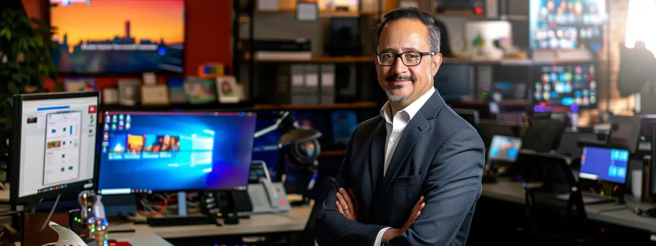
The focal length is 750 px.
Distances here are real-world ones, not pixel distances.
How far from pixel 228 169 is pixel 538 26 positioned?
17.0 ft

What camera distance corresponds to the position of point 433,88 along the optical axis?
214 cm

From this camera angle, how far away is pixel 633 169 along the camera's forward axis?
4.59 metres

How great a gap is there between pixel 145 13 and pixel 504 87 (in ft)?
11.4

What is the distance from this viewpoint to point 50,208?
3061 millimetres

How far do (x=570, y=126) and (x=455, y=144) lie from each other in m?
4.26

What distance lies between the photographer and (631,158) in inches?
180

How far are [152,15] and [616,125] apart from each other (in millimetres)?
3958

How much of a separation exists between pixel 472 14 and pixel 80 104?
16.5ft

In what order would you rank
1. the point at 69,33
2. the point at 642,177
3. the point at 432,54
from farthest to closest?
the point at 69,33 > the point at 642,177 > the point at 432,54

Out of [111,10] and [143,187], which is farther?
[111,10]

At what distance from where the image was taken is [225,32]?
22.5 feet

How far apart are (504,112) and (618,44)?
6.44 ft

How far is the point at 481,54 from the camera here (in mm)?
7176

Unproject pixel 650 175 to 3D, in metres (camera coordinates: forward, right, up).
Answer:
(4.22, 1.82, -0.30)

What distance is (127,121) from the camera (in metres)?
3.25

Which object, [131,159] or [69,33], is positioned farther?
[69,33]

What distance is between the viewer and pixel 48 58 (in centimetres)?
441

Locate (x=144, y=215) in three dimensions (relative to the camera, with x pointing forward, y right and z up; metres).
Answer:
(3.42, -0.84, -0.42)

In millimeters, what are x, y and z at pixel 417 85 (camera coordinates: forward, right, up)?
(2027, 242, 102)

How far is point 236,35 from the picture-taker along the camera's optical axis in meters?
6.66

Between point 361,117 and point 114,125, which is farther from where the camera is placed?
point 361,117

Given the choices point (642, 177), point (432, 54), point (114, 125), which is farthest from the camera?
point (642, 177)
